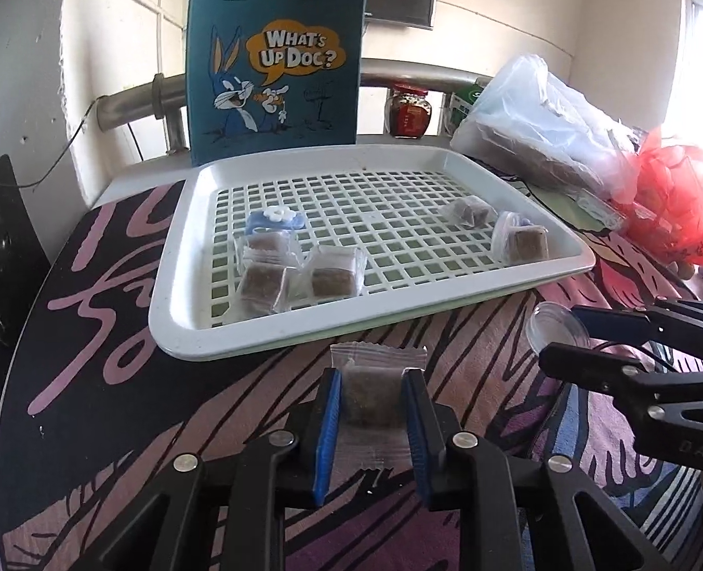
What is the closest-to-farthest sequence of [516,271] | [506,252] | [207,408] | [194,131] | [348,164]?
[207,408], [516,271], [506,252], [348,164], [194,131]

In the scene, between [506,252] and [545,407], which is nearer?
[545,407]

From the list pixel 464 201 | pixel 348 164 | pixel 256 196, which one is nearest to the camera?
pixel 464 201

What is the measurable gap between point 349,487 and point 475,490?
78 millimetres

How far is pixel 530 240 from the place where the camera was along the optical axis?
20.9 centimetres

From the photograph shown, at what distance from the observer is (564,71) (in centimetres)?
158.7

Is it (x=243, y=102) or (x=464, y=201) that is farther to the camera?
(x=243, y=102)

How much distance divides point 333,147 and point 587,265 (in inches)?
11.02

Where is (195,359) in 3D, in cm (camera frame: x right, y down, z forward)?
(-6.9, 3.1, 12.5)

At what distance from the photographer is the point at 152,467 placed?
11.1cm

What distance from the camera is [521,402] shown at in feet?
0.485

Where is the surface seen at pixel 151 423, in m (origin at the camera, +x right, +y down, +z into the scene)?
(-0.103, 0.069, 0.128)

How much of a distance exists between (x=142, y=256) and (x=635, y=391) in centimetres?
32.9

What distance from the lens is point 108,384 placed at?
0.457ft

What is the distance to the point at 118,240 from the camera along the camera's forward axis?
0.248 metres

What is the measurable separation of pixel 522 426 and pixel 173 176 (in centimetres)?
46.3

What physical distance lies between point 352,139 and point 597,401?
0.461m

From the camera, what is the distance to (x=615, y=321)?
13.0 cm

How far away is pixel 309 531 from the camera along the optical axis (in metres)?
0.100

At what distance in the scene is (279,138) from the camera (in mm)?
430

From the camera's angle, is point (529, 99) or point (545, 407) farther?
point (529, 99)

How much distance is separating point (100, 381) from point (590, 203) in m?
0.546

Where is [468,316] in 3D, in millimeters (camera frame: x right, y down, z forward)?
(76, 20, 198)
